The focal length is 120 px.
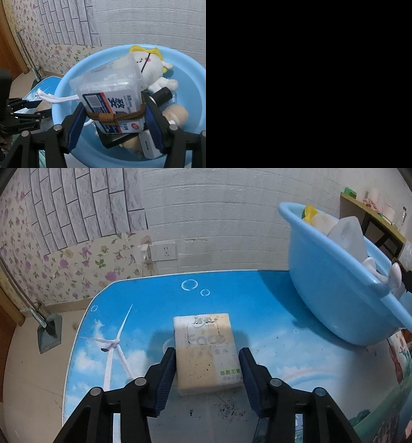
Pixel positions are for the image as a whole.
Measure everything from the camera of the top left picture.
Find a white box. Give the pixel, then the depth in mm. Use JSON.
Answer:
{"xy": [148, 147], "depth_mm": 119}

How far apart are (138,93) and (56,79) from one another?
35.3cm

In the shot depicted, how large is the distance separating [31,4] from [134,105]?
1.26m

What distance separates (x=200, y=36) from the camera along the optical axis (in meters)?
0.42

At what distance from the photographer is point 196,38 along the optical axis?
43.9 centimetres

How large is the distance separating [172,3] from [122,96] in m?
0.58

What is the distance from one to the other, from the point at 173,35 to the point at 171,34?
13 mm

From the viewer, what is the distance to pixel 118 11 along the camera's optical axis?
560 mm

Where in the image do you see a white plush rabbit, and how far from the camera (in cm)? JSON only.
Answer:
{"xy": [151, 68], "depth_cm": 18.9}

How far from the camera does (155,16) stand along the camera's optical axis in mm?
484

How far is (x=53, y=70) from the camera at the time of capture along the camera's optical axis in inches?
52.57

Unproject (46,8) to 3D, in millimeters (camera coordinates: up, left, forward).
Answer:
(611, 496, 751)

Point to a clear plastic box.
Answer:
(110,89)

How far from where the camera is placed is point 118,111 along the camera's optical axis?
4.12 inches

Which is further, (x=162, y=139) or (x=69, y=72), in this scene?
(x=69, y=72)

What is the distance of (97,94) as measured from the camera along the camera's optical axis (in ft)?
0.32

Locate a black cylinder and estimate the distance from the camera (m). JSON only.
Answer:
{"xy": [162, 95], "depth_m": 0.157}

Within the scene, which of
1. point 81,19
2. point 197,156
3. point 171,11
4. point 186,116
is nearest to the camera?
point 197,156

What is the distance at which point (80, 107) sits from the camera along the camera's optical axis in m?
0.11

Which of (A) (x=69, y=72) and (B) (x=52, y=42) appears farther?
(B) (x=52, y=42)

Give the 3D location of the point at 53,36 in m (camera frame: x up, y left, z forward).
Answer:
(0.418, 0.457, 0.938)
